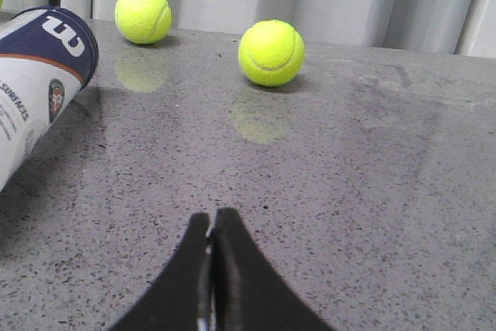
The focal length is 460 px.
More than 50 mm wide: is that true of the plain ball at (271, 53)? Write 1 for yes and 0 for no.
1

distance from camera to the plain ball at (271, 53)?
435 mm.

